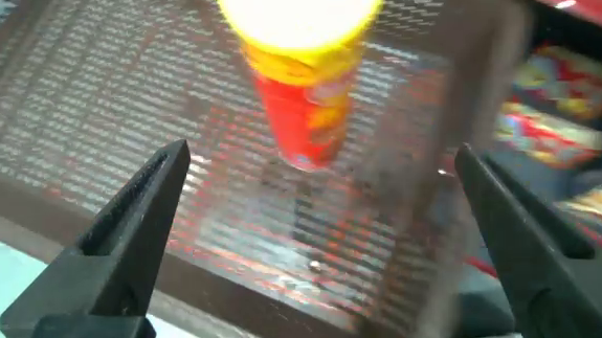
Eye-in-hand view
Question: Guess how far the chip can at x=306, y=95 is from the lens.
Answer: approx. 17.6 cm

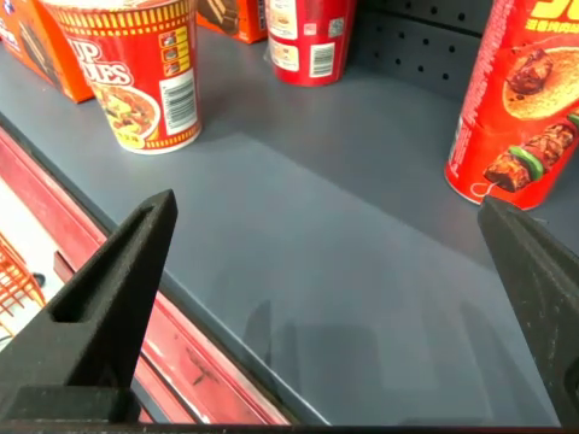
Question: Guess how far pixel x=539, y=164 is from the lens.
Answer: approx. 22.4 cm

